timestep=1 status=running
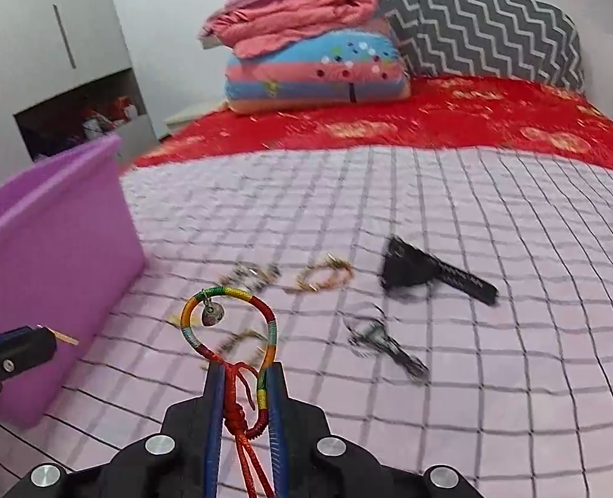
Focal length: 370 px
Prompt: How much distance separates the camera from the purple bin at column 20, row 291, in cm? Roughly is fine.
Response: 26

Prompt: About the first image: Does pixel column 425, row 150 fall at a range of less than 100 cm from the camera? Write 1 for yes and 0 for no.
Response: 1

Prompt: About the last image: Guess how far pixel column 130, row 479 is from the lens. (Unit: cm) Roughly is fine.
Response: 6

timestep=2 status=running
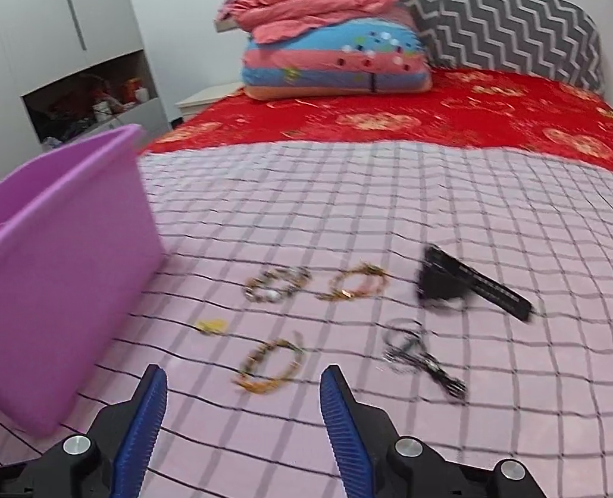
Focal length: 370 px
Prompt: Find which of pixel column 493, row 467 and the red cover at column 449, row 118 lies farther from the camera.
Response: red cover at column 449, row 118

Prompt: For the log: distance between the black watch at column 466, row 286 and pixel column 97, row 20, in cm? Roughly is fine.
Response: 241

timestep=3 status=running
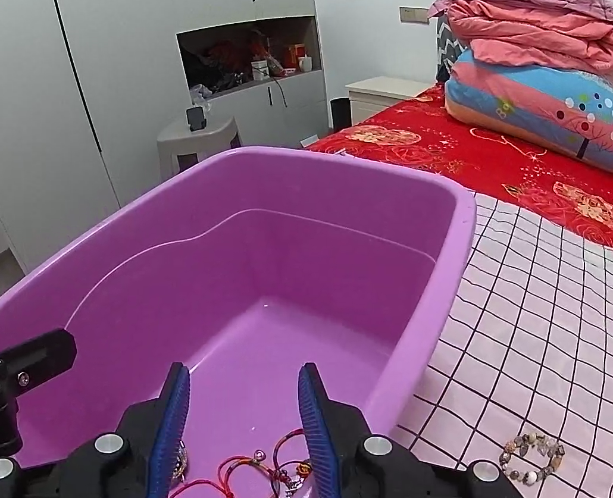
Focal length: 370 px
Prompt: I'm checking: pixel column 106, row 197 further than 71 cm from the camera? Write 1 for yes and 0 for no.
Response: 1

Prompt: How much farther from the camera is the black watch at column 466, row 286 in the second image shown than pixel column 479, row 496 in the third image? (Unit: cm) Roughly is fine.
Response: 29

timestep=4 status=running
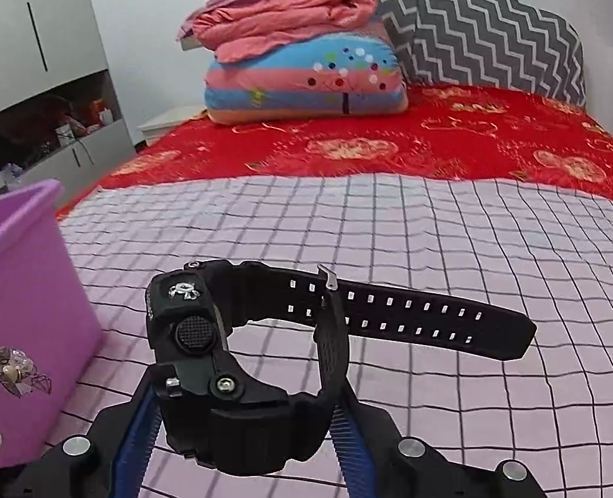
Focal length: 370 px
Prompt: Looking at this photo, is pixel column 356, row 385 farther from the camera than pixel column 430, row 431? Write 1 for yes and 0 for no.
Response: 1

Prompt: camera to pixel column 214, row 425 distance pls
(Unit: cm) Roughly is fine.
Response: 7

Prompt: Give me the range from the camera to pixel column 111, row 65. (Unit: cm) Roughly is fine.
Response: 196

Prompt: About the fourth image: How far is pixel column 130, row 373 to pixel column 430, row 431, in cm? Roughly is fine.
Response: 29

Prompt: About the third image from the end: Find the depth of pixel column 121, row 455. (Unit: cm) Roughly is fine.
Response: 7

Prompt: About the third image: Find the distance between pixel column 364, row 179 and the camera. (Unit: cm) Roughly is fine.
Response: 31

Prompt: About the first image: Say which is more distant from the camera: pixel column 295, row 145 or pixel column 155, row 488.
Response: pixel column 295, row 145

